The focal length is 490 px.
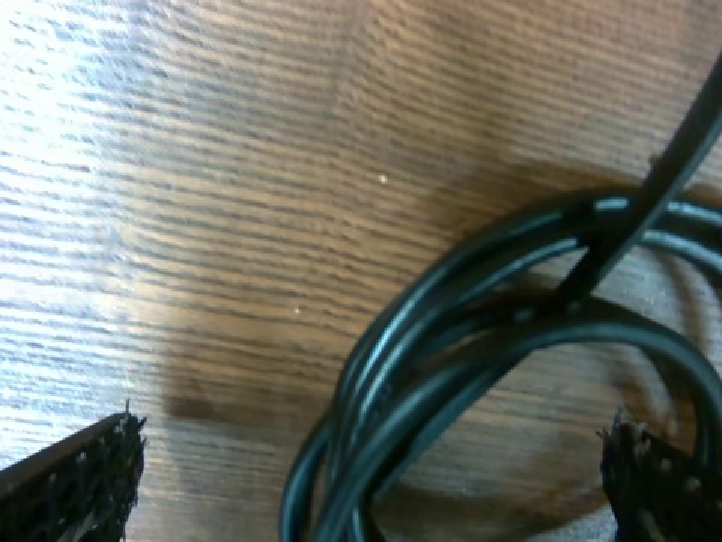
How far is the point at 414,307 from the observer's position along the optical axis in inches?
3.71

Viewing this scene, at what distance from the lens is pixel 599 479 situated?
4.93 inches

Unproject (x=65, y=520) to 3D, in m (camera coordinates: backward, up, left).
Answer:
(-0.077, -0.039, 0.046)

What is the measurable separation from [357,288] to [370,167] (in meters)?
0.026

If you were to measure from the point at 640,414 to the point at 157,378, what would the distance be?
117mm

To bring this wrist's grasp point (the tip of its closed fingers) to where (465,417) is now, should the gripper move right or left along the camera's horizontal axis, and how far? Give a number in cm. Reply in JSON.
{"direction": "right", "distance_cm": 2.2}

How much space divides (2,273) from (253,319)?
0.049m

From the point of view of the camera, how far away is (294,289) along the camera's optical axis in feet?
0.342

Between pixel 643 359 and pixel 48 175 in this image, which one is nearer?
pixel 48 175

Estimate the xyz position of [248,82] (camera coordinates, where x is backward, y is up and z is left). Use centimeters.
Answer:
(-9.3, 3.6, 2.1)

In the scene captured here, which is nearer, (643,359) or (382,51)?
(382,51)

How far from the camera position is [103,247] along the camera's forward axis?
99 mm

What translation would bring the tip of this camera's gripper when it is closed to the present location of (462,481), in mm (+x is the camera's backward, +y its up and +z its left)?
(-26, -19, -23)

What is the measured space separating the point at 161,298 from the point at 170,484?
0.045 meters

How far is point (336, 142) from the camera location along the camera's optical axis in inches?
3.83

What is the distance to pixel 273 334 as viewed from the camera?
10.7cm

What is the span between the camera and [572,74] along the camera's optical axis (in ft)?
0.320

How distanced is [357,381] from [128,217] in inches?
2.18

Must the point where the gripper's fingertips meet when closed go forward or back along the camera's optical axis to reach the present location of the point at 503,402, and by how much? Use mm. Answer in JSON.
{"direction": "forward", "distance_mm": 21}

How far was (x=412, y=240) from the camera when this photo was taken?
0.104 meters

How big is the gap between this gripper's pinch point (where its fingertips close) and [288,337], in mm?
29

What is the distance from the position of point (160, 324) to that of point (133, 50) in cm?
5.3

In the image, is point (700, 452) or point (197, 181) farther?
point (700, 452)

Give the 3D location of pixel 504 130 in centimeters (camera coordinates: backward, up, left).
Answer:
(-9.9, 2.9, -3.0)

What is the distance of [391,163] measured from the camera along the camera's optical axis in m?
0.099
